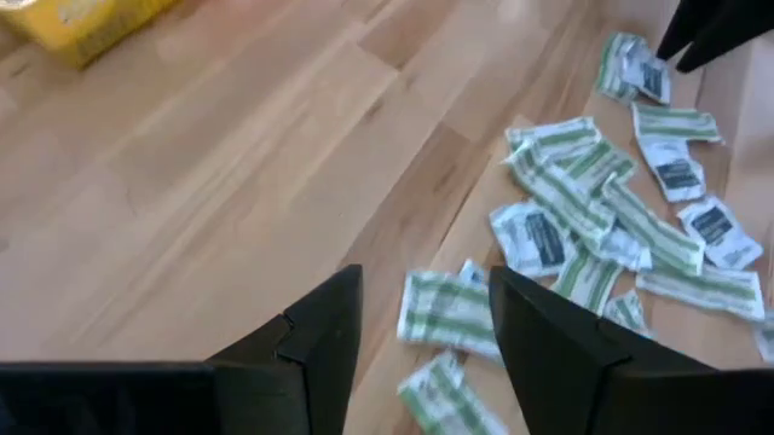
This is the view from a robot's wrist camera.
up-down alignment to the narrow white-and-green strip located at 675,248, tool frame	down by 6 centimetres
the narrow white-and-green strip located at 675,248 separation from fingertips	25 centimetres
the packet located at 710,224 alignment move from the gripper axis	right by 23 centimetres, down by 5 centimetres
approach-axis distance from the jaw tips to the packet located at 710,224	18 centimetres
